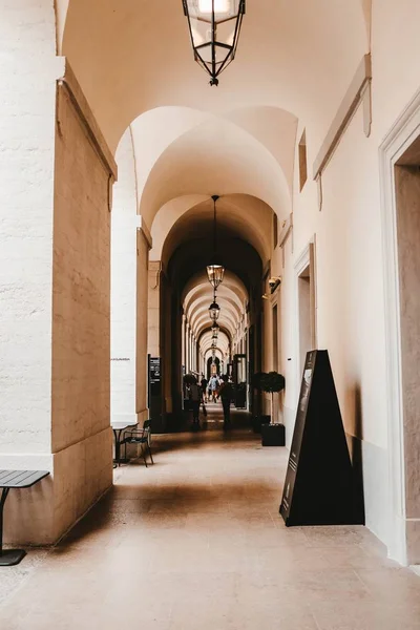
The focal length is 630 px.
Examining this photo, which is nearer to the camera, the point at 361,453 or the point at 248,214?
the point at 361,453

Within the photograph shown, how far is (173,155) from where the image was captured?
438 inches

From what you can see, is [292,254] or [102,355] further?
[292,254]

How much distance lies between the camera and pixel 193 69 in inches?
316

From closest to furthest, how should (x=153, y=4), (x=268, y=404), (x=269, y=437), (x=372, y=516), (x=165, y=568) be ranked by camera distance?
1. (x=165, y=568)
2. (x=372, y=516)
3. (x=153, y=4)
4. (x=269, y=437)
5. (x=268, y=404)

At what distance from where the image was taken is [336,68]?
6.53 meters

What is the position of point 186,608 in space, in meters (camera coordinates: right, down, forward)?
(-0.14, 1.73, 3.74)

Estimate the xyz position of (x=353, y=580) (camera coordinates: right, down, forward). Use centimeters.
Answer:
(96, 177, 423)

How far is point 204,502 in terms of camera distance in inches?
271

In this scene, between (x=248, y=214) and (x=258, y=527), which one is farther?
(x=248, y=214)

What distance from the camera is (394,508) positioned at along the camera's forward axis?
15.6 ft

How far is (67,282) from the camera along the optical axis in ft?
19.3

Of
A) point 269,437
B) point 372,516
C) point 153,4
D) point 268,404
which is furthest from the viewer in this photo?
point 268,404

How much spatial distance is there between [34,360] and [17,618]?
222 cm

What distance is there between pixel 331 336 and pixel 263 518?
2322 millimetres

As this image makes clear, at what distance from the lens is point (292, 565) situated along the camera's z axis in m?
4.59

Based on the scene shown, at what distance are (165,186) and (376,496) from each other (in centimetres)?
837

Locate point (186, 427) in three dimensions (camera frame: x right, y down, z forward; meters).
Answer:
(-0.66, 3.17, 17.80)

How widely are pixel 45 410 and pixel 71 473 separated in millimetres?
842

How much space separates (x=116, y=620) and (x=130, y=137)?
8310mm

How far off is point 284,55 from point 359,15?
6.64 feet

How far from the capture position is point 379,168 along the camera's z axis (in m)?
5.09

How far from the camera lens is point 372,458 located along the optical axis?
5508 millimetres
